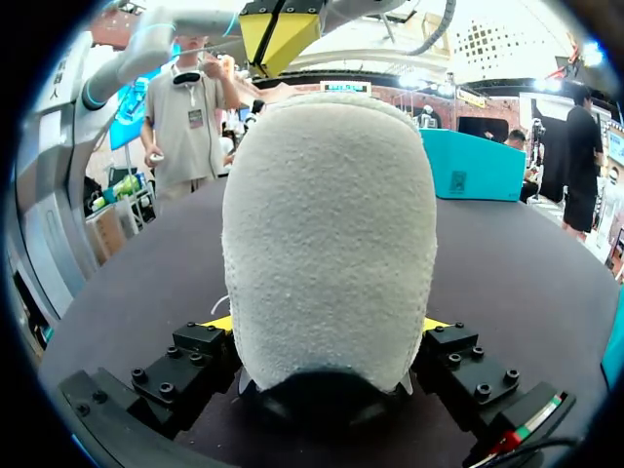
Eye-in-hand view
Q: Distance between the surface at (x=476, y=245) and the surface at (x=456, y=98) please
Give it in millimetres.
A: ~6464 mm
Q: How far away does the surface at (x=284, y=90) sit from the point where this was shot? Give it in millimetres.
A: ~5076 mm
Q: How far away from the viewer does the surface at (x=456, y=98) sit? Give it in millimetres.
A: ~3891 mm
